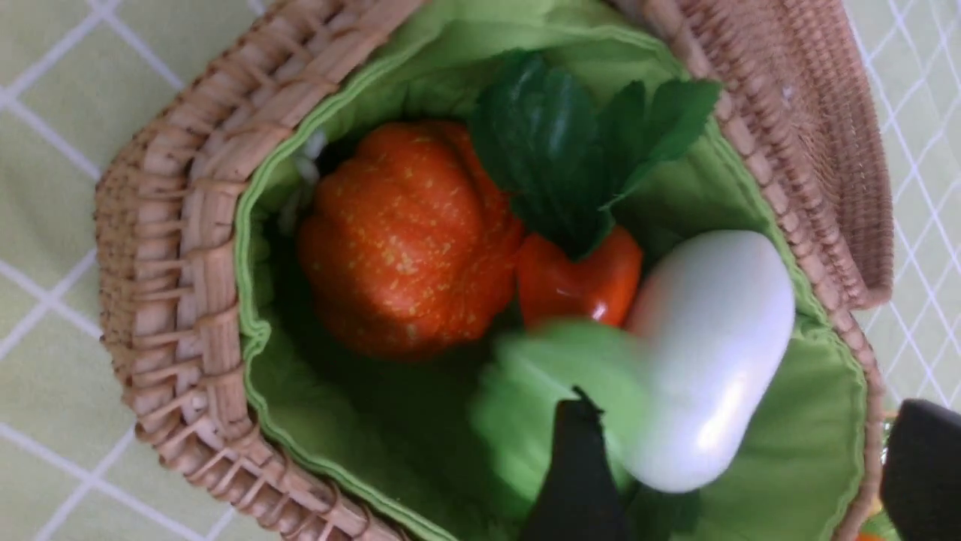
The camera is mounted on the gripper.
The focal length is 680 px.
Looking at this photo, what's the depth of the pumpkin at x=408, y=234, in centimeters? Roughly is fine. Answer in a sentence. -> The pumpkin at x=408, y=234 appears at a camera distance of 19 centimetres.
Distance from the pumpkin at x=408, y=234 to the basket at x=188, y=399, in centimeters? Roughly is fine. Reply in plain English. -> Straight-line distance, the basket at x=188, y=399 to the pumpkin at x=408, y=234: 8 centimetres.
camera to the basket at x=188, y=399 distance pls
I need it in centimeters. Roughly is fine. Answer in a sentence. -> In this image, the depth of the basket at x=188, y=399 is roughly 13 centimetres.
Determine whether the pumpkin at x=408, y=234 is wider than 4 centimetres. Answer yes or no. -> Yes.
